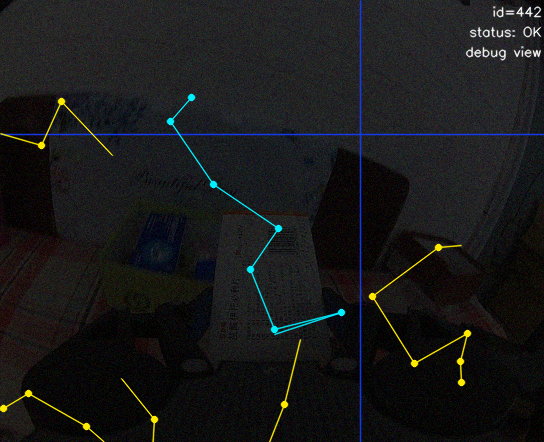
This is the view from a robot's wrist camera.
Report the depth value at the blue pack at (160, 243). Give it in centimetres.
about 29.6 centimetres
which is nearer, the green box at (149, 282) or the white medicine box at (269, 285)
the white medicine box
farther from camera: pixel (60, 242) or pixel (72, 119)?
pixel (60, 242)
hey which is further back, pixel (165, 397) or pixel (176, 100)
pixel (176, 100)
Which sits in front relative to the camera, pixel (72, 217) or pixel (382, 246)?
pixel (72, 217)
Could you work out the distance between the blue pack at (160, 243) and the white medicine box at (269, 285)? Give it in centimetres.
about 20.6 centimetres
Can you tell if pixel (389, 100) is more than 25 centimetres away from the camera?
yes
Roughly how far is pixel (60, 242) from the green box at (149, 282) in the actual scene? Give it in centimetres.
about 25.4 centimetres
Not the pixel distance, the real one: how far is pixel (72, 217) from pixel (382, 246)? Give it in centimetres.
about 65.1 centimetres
